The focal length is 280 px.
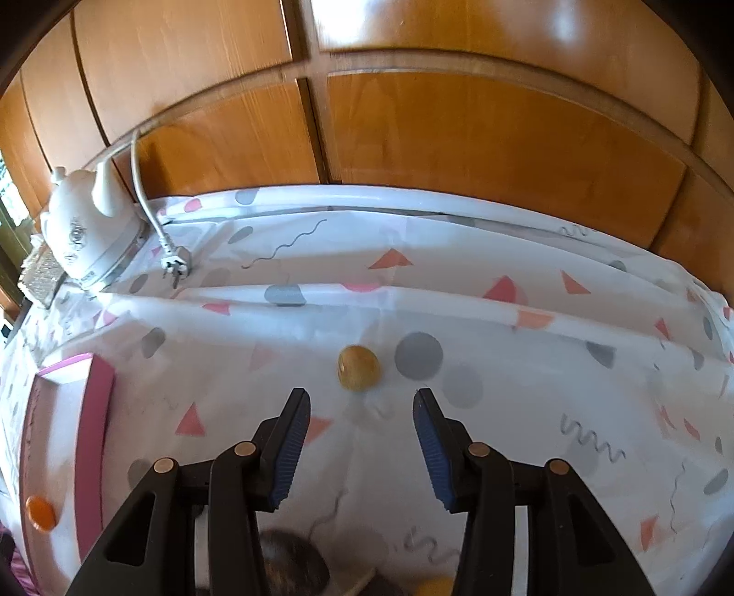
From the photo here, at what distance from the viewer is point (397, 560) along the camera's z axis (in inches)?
4.26

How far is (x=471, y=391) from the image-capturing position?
159 mm

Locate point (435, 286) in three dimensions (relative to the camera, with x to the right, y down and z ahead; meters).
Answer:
(0.055, -0.024, 0.203)

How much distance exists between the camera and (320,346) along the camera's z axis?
183mm

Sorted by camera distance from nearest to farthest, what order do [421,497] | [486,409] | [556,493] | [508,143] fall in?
[556,493]
[421,497]
[486,409]
[508,143]

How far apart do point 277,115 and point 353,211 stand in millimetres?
128

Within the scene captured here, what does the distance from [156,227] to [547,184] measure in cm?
36.9

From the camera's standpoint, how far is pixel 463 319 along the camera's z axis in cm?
17.1

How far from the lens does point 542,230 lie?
0.699 ft

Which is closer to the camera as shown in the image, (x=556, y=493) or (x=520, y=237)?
(x=556, y=493)

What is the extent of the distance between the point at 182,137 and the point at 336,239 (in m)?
0.25

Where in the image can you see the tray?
(97, 413)

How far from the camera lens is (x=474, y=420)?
15.0 centimetres

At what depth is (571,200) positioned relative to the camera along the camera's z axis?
197 millimetres

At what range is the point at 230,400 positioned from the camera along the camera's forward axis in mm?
167

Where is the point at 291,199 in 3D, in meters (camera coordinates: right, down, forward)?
(-0.070, -0.122, 0.263)

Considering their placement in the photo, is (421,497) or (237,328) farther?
(237,328)

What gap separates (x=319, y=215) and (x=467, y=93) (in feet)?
0.57

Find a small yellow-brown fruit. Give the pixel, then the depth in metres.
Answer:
(359, 368), 0.157 metres
